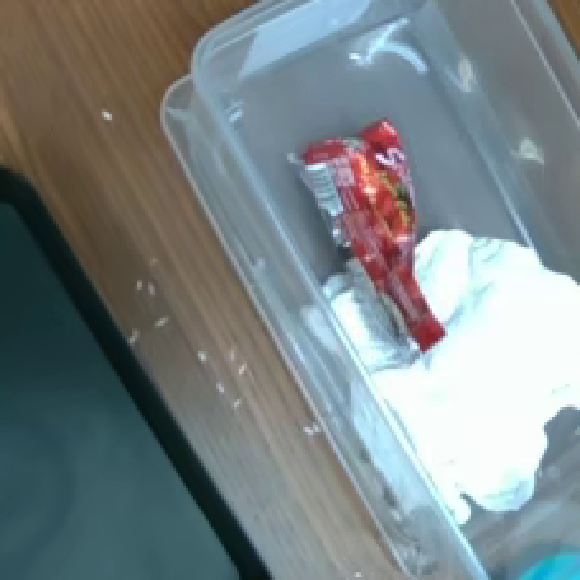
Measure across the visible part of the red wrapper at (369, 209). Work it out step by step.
True size ≈ 12.1 cm
Endpoints: (345, 138), (412, 338)
Size in pixels = √((412 − 345)² + (338 − 138)²) = 211 px
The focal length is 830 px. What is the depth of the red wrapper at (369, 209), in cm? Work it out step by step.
Depth = focal length × true size / size in pixels = 830 × 12.1 / 211 = 47.6 cm
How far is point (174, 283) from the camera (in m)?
0.453
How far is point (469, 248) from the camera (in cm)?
47.8
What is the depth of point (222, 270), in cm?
46.3
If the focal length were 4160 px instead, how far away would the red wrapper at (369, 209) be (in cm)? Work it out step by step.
Depth = focal length × true size / size in pixels = 4160 × 12.1 / 211 = 238.6 cm
